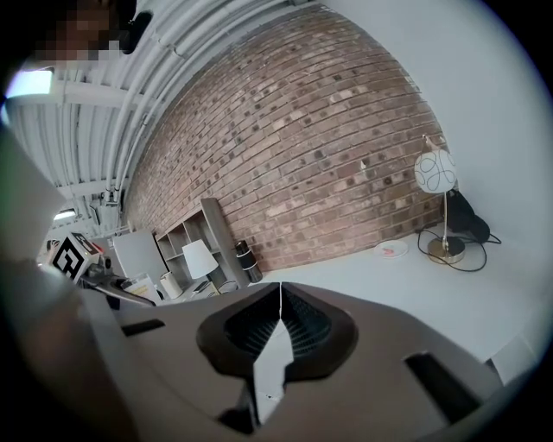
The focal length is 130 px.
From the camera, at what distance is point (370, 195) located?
0.533m

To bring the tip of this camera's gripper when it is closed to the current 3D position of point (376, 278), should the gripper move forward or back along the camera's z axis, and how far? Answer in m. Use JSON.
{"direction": "forward", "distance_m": 0.282}

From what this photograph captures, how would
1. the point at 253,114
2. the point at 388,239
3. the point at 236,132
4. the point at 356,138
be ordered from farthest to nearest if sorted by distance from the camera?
the point at 236,132, the point at 253,114, the point at 388,239, the point at 356,138

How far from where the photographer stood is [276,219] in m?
0.711

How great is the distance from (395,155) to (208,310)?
30.35 inches

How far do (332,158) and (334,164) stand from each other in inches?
1.22

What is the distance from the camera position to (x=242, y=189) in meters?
0.739

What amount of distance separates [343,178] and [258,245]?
0.597 m

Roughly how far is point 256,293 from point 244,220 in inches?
28.49

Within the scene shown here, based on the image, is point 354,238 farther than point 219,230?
No

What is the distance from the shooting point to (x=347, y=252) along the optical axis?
62.2 cm

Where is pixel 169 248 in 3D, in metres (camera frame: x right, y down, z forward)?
(-1.120, 0.290, 1.081)

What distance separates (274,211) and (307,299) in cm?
63.9

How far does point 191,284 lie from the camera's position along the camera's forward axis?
1.084m

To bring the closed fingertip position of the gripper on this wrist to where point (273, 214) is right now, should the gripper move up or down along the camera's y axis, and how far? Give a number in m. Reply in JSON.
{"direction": "up", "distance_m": 0.081}

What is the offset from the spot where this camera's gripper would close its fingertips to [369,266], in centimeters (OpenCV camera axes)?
(37.6, 14.2, 36.1)

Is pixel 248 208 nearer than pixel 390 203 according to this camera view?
No

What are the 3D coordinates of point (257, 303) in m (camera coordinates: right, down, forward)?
(-0.015, 0.054, 0.075)

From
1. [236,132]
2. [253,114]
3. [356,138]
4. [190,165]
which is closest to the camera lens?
[356,138]

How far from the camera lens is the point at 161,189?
106.4cm

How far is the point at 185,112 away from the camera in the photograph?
77.4 centimetres

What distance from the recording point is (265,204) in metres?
0.712

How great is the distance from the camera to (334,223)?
0.615 m

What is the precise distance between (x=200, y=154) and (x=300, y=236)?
88.3 centimetres

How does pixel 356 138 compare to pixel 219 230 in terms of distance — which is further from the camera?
pixel 219 230

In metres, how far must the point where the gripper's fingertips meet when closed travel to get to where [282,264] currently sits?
0.692

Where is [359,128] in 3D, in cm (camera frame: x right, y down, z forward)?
(36.6, -42.2, 47.7)
